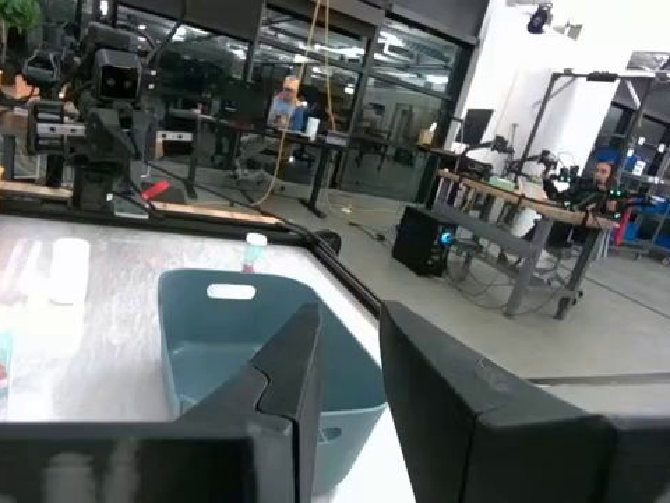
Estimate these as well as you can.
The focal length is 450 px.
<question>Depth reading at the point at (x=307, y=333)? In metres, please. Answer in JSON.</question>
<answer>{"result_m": 0.09}</answer>
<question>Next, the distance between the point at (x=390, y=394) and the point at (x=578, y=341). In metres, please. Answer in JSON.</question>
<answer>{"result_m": 3.40}</answer>
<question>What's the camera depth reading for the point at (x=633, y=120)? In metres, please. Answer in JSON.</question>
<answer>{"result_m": 5.10}</answer>
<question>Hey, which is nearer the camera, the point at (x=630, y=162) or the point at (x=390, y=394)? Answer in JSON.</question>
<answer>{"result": "point at (x=390, y=394)"}</answer>
